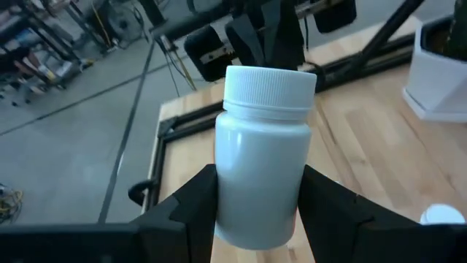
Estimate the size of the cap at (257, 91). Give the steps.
Actual size: about 3.2 cm
Edges: (225, 87), (313, 98)
Apparent size = sqrt((313 - 225)^2 + (98 - 87)^2) = 89 px
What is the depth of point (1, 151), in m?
3.162
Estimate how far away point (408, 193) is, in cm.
37.0
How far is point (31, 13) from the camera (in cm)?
349.3
